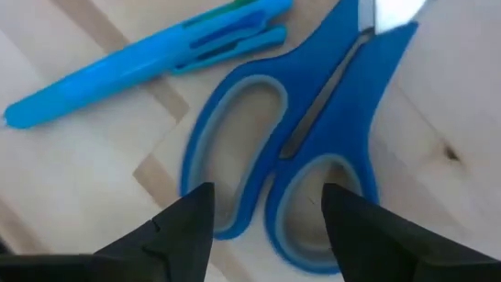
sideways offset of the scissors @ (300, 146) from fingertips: right 0.9 cm
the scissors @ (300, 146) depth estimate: 10.1 cm
